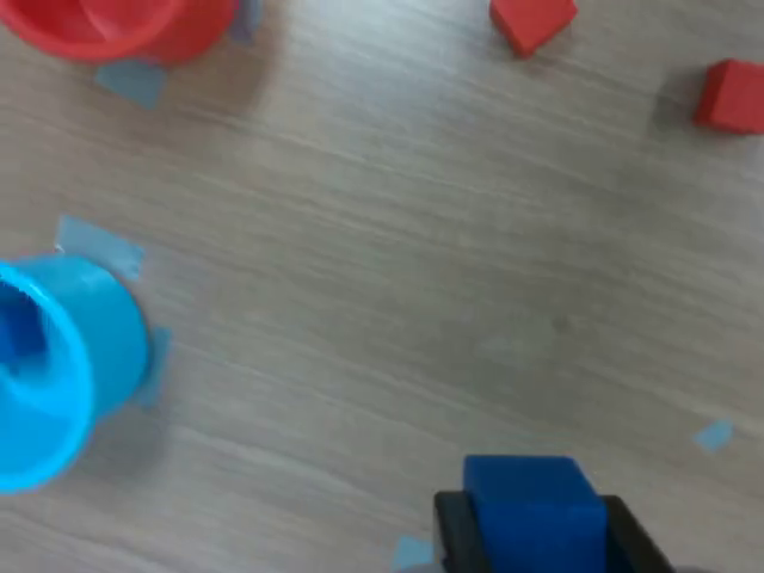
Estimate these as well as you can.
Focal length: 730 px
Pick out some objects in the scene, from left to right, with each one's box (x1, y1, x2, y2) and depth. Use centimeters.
- red cup: [0, 0, 238, 64], 26.9 cm
- blue cup: [0, 254, 149, 494], 29.5 cm
- blue tape piece: [56, 215, 144, 279], 36.5 cm
- blue tape piece: [96, 60, 167, 109], 34.7 cm
- blue tape piece: [134, 327, 172, 408], 37.6 cm
- blue tape piece: [392, 536, 435, 572], 37.4 cm
- blue tape piece: [694, 420, 734, 452], 34.4 cm
- red cube: [695, 60, 764, 134], 29.3 cm

